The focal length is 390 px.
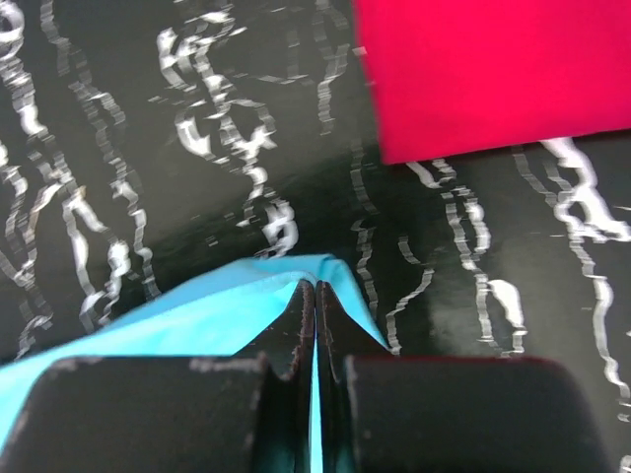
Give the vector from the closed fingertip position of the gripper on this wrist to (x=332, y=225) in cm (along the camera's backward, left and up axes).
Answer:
(-6.3, -0.9, 2.8)

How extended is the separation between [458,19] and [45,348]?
0.304 metres

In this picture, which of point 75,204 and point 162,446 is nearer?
point 162,446

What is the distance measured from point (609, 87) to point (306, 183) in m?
0.145

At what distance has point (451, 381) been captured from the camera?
3.3cm

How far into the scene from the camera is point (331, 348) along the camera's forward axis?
8.4 centimetres

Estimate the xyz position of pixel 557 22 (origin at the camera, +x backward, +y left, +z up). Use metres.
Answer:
(-0.159, -0.099, 0.091)

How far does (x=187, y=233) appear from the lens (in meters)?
0.229

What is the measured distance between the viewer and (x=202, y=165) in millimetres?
225

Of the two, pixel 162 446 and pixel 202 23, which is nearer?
pixel 162 446

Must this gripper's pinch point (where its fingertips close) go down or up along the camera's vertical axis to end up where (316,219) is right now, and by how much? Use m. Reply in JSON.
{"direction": "up", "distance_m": 0.031}

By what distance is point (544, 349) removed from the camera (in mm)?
195

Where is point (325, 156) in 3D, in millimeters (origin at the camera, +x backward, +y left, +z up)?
(-211, -3, 46)

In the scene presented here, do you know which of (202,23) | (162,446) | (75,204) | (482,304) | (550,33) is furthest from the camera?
(75,204)

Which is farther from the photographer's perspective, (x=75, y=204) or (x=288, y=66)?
(x=75, y=204)

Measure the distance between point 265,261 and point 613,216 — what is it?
0.177 metres

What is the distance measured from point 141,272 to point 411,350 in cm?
16.6

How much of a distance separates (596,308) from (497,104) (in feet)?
0.372

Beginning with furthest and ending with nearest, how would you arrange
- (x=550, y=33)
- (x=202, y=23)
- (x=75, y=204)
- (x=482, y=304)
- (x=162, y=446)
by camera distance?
(x=75, y=204), (x=202, y=23), (x=482, y=304), (x=550, y=33), (x=162, y=446)

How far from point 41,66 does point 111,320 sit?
16.7cm

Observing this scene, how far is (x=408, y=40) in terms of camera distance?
0.164 meters

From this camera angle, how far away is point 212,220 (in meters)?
0.225

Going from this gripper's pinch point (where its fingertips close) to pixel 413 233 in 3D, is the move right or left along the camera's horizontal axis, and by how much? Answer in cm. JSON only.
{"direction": "right", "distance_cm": 5.2}

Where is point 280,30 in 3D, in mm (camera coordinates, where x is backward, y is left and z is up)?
(-213, 22, 117)

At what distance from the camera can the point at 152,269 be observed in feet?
0.768

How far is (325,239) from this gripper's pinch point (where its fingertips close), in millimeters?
67

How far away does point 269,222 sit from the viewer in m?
0.219
